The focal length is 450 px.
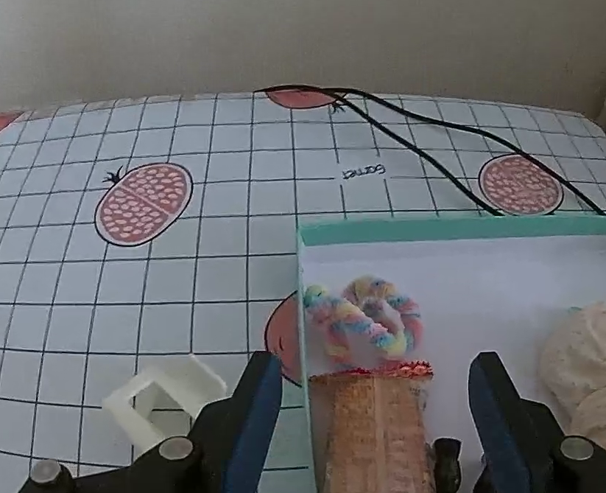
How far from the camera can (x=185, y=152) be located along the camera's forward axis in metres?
0.301

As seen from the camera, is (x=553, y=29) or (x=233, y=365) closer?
(x=233, y=365)

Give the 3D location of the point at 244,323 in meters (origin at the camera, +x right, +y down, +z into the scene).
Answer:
(-0.030, 0.038, 0.227)

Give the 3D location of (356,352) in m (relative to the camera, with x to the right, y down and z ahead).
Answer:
(0.023, 0.047, 0.196)

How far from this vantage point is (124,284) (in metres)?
0.239

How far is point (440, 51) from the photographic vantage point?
40.1cm

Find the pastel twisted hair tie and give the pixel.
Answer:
(364, 323)

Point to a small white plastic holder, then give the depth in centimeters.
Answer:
(157, 393), 18.5 centimeters

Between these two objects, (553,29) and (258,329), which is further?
(553,29)

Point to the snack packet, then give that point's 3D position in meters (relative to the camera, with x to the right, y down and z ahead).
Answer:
(378, 467), at (0.025, 0.079, 0.147)

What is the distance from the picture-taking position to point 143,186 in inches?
11.14

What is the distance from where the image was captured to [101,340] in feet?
0.717

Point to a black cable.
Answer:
(425, 155)

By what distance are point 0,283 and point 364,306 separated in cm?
22.1

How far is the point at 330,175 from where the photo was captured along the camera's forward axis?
0.289 meters

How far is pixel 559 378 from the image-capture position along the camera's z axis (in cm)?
18.2

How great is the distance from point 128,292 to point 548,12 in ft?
1.424

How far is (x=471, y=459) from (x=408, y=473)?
52 millimetres

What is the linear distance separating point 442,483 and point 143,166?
0.259 metres

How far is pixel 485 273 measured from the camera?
23.6 cm

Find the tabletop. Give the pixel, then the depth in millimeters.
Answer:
(6,272), 241 millimeters

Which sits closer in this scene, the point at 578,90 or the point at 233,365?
the point at 233,365
